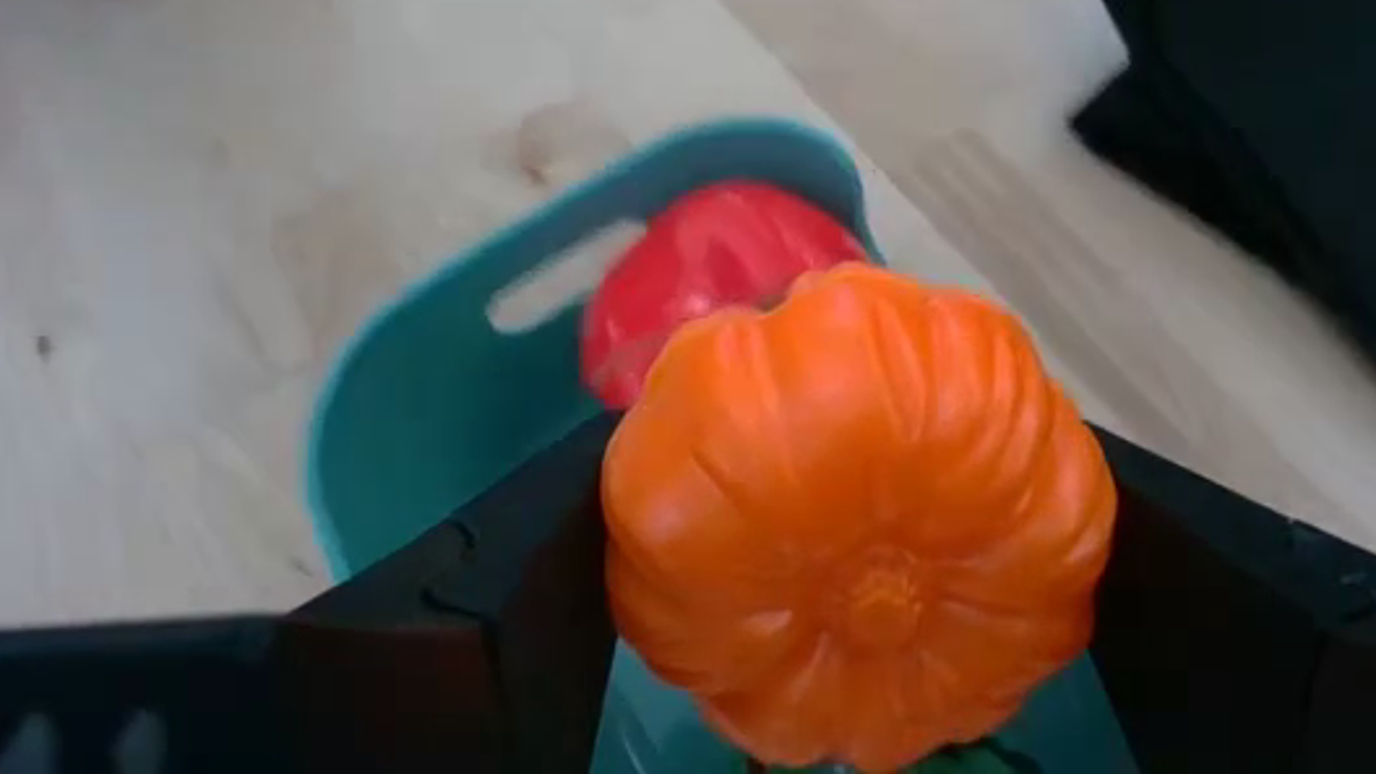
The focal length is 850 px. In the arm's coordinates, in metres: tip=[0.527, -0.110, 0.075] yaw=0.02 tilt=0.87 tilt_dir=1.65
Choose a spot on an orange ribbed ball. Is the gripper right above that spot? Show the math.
Orange ribbed ball: pixel (856, 506)
Spot straight below the gripper: (856, 459)
Gap right in the picture ≈ 0.000 m
Gap up in the picture ≈ -0.017 m
Picture right, in the arm's axes = (cos(yaw), sin(yaw)) = (cos(0.02), sin(0.02)) = (1.000, 0.020)
Picture up, in the arm's axes = (-sin(yaw), cos(yaw)) = (-0.020, 1.000)
Move = gap right * picture right + gap up * picture up = 0.000 * (1.000, 0.020) + (-0.017) * (-0.020, 1.000) = (0.000, -0.017) m
New position = tip + move = (0.527, -0.110) + (0.000, -0.017) = (0.527, -0.127) m
Length of the move = sqrt(0.000^2 + (-0.017)^2) = 0.017 m
Lined up (within 0.02 m)? 0.017 < 0.02, so yes
